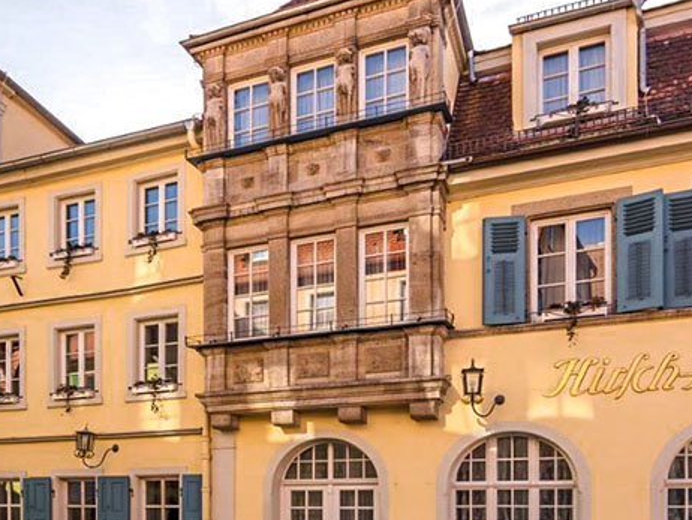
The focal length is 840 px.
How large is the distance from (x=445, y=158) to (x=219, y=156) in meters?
4.18

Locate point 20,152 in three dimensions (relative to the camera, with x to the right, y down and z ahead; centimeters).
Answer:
(-742, -248, 1942)

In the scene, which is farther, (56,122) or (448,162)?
(56,122)

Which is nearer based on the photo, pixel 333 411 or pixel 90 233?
pixel 333 411

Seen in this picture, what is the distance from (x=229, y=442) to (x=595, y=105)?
328 inches

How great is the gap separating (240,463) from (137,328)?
11.1 feet

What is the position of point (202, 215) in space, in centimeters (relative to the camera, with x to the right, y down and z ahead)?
(-254, -81, 1508)

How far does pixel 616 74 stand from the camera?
12555 millimetres

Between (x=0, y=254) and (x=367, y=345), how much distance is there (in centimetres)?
905

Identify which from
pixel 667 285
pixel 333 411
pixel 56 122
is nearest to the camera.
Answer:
pixel 667 285

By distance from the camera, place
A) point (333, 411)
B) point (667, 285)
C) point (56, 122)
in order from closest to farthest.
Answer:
point (667, 285)
point (333, 411)
point (56, 122)

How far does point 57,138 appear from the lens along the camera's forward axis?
68.4 feet

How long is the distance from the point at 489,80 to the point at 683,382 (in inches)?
233

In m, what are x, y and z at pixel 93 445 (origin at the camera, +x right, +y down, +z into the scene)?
(-4.71, 3.46, 16.30)

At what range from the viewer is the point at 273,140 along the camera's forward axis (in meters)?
14.5

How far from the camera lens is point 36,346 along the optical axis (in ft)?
56.8

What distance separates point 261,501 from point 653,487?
6429mm

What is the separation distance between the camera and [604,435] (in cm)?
1206

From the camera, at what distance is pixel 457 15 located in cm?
1457

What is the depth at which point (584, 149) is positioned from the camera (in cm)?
1226

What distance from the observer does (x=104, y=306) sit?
16.6 m

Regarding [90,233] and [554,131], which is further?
[90,233]

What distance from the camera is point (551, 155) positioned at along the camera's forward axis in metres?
12.5
